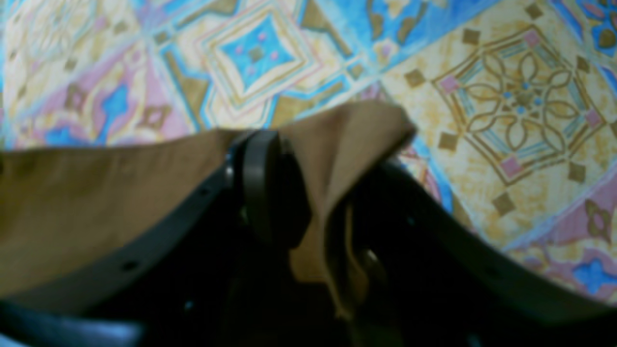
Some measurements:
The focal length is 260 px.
> At what distance from the camera does point (x=119, y=292) appear? I need it in meters. Number only.
0.048
> how far is it point (x=612, y=20) to point (x=616, y=156)
I need it in meters. Number only.
0.057
> Point (x=119, y=292) and point (x=103, y=278): distance? I need it in meters. Number only.
0.006
> closer to camera: point (x=103, y=278) or point (x=612, y=20)?
point (x=103, y=278)
